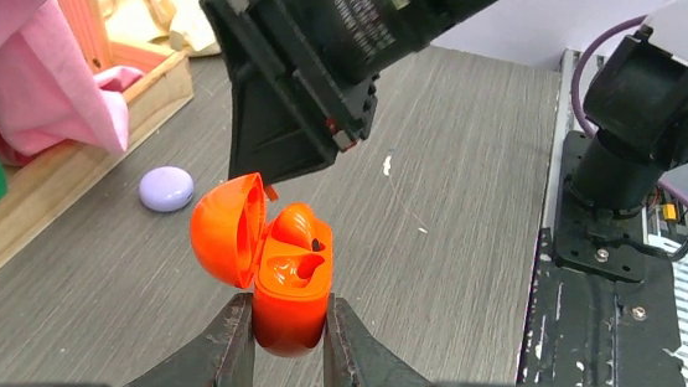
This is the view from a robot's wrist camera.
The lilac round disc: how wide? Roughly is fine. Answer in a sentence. The lilac round disc has a width of 48 mm.
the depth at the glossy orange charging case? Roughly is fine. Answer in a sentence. Along the camera's viewing axis, the glossy orange charging case is 136 mm out.
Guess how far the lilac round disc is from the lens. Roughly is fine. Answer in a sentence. Along the camera's viewing axis, the lilac round disc is 433 mm out.
